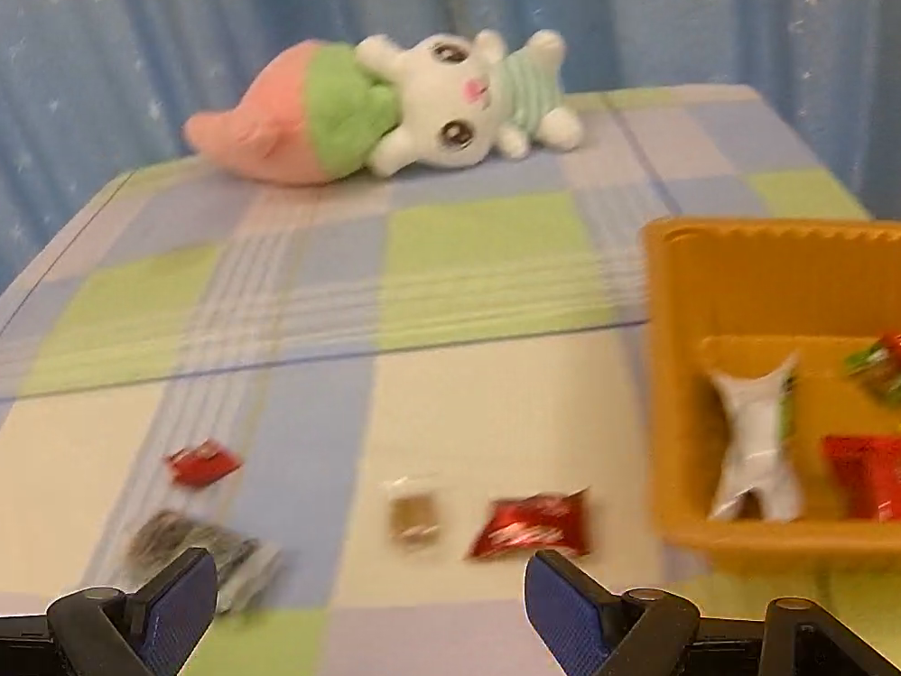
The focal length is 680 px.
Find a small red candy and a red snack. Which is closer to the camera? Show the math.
Small red candy: pixel (199, 466), depth: about 36.4 cm
Red snack: pixel (541, 523), depth: about 28.2 cm
Compare the depths: 28.2 < 36.4
Answer: red snack
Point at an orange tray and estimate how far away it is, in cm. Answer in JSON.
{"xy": [741, 294], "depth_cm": 33.2}
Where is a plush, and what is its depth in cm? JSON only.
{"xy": [329, 111], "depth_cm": 53.2}
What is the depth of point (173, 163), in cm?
78.8
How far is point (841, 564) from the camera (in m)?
0.224
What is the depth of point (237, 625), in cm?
29.7
